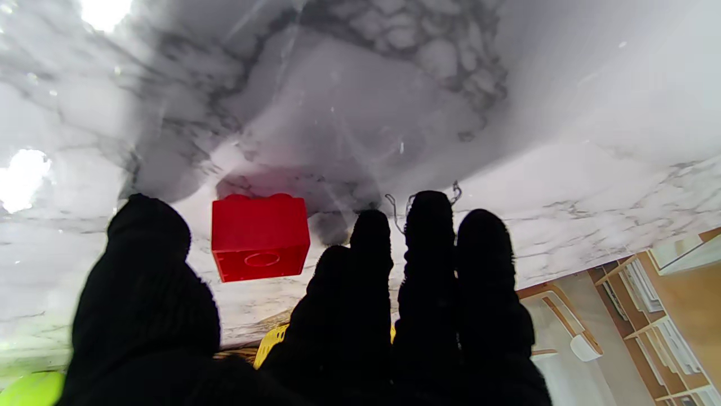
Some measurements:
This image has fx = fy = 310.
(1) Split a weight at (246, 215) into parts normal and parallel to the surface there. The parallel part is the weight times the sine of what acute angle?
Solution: roughly 85 degrees
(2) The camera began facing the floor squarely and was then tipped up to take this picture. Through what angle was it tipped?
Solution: roughly 60 degrees
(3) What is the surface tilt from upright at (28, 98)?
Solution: roughly 90 degrees
